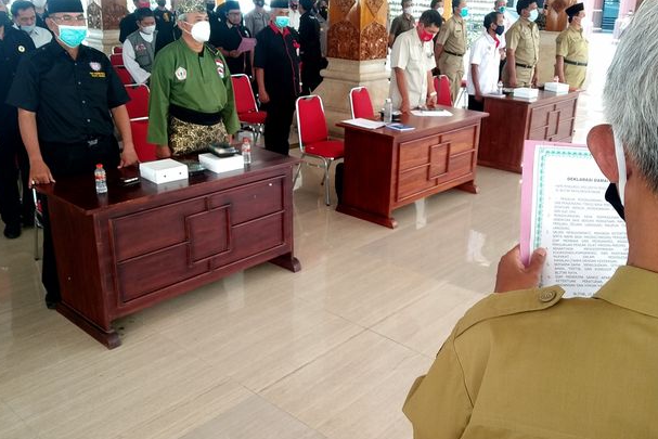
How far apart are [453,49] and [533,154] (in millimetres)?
7078

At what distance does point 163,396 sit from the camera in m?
2.63

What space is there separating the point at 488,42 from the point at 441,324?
3.82 m

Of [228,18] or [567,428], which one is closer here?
[567,428]

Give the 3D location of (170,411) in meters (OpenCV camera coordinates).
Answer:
(-0.65, 0.79, 2.53)

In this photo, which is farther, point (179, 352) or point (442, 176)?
point (442, 176)

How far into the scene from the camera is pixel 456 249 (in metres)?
4.19

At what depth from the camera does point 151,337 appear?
309 cm

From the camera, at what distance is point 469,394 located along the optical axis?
0.69 m

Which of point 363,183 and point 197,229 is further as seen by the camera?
point 363,183

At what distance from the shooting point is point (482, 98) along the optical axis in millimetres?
6154

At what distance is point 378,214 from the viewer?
15.3 feet

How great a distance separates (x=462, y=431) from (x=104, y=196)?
2.56m

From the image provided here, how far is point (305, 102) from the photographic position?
501cm

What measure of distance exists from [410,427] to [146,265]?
1.54 meters

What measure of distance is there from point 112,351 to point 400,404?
141 centimetres

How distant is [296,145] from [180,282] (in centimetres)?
387

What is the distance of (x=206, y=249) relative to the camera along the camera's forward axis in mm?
3337

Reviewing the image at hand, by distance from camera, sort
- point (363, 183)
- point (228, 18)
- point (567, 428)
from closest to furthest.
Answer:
point (567, 428), point (363, 183), point (228, 18)

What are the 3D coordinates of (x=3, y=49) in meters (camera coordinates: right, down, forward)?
(-2.21, -1.16, 4.23)

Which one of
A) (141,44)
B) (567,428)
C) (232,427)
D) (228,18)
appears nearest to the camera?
(567,428)

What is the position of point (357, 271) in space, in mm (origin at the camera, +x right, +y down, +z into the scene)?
(179, 328, 3827)

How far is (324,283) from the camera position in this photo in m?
3.67
